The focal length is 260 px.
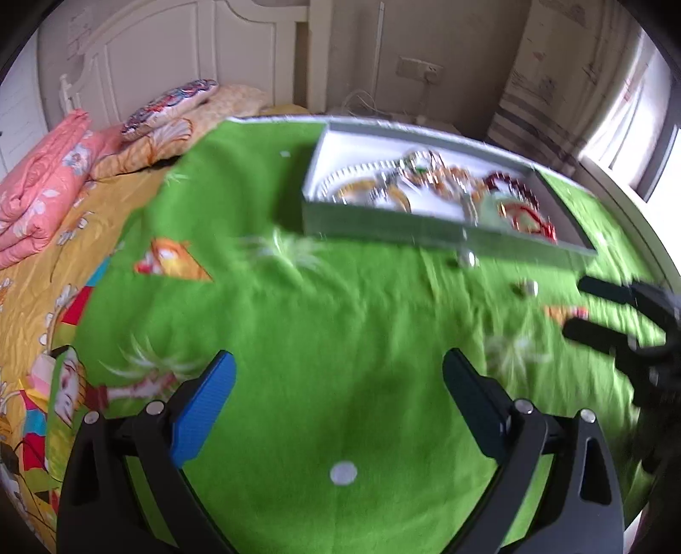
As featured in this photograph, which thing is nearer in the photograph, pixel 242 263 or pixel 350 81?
pixel 242 263

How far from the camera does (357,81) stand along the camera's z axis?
77.6 cm

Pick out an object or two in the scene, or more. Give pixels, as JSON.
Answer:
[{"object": "window", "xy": [639, 128]}]

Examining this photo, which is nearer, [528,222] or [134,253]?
[134,253]

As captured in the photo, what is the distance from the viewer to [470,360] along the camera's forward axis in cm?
13.2

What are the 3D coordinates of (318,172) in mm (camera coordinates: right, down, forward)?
(-18, -95, 215)

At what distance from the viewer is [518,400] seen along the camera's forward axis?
0.068 metres

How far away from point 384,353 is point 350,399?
0.031 m

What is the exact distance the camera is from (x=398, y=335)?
14.2 cm

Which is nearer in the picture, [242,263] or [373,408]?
[373,408]

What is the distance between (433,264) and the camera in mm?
177

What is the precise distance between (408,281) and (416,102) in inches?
39.45

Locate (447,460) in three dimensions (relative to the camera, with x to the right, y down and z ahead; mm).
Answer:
(53, 88, 99)

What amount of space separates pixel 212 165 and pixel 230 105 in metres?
0.627

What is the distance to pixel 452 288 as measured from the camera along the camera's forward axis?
0.540 feet

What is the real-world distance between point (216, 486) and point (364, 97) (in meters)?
1.058

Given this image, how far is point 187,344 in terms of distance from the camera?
0.127 meters

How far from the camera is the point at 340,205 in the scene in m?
0.161
